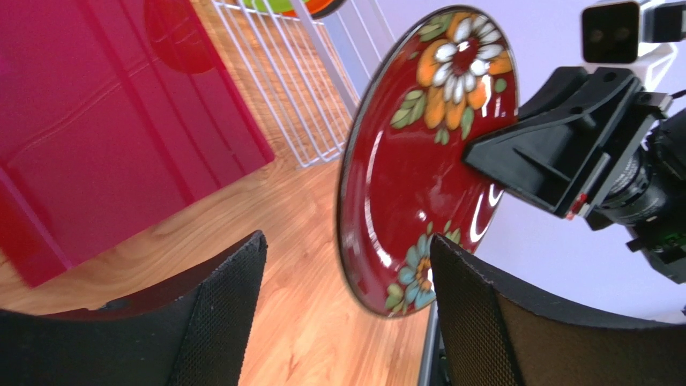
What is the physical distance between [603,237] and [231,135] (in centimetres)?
73.9

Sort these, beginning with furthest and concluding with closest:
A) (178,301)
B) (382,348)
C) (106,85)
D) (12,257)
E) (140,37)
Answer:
(382,348) > (140,37) > (106,85) > (12,257) > (178,301)

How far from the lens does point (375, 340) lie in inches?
17.04

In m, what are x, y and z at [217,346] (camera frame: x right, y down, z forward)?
(-0.036, 0.041, 0.095)

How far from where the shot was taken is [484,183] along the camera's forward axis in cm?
22.2

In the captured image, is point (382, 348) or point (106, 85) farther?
point (382, 348)

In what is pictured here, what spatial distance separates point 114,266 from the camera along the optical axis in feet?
0.67

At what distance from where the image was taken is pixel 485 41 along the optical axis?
17.4 centimetres

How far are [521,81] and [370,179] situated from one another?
0.62 meters

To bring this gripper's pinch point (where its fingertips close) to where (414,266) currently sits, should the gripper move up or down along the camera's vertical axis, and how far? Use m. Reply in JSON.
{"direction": "down", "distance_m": 0.019}

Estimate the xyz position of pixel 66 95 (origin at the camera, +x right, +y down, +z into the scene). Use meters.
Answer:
(-0.169, -0.060, 0.207)

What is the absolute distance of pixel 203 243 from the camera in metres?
0.26

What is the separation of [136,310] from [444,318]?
0.10 meters

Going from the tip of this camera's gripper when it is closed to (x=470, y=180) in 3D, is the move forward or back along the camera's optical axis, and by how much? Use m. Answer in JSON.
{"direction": "forward", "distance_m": 0.063}

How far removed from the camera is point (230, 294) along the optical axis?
10.5 cm

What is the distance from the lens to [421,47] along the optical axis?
15.1cm

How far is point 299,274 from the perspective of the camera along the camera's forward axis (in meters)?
0.35

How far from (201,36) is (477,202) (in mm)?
304

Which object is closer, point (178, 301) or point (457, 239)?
point (178, 301)

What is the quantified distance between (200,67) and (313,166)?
179mm

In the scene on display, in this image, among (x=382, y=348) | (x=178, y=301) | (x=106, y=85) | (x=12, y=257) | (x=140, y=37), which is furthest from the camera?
(x=382, y=348)

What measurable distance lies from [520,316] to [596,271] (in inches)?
32.51

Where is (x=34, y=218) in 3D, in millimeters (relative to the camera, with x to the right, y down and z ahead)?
(-154, 11, 169)

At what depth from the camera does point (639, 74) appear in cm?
23.4

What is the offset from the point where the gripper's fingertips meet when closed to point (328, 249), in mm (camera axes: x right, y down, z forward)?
(-22, 44, 263)

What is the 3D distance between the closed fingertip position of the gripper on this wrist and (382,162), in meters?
0.04

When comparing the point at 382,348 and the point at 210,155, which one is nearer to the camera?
the point at 210,155
